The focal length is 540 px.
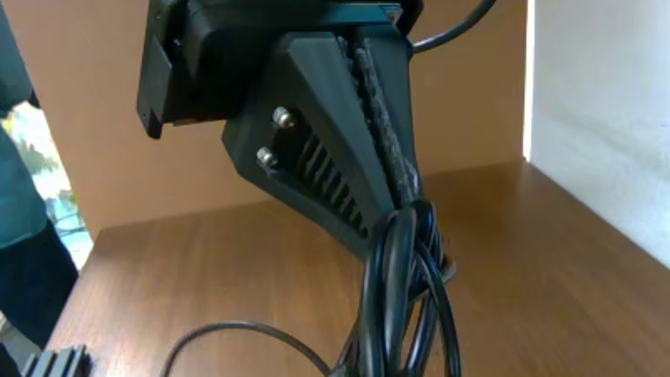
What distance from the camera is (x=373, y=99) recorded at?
0.580 feet

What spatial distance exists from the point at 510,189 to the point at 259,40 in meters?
0.853

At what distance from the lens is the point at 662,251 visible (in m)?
0.696

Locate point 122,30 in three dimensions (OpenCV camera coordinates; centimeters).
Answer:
(-32.0, -24.0, 86.2)

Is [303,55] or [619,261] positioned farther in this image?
[619,261]

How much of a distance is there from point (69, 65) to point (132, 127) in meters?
0.127

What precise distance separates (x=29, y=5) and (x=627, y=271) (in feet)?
3.047

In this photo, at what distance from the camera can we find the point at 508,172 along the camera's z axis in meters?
1.010

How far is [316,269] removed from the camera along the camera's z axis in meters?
0.785

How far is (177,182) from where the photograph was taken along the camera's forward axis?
96.9 centimetres

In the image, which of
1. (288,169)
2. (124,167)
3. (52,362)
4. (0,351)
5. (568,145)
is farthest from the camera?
(124,167)

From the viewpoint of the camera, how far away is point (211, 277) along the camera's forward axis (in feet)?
2.607

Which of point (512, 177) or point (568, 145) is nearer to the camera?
point (568, 145)

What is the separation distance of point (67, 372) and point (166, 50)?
566 mm

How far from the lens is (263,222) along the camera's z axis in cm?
93.4

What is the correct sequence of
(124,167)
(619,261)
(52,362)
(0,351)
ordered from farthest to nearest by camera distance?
(124,167), (619,261), (52,362), (0,351)

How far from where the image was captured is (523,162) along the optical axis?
104.8 cm

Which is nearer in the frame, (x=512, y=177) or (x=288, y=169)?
(x=288, y=169)

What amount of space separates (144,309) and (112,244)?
0.709 ft

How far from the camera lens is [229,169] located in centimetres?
97.4

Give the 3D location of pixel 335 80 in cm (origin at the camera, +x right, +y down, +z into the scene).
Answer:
(0.0, -3.3, 17.0)

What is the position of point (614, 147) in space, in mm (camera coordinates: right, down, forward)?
(414, -61, 768)

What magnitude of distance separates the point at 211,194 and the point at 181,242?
0.392 feet
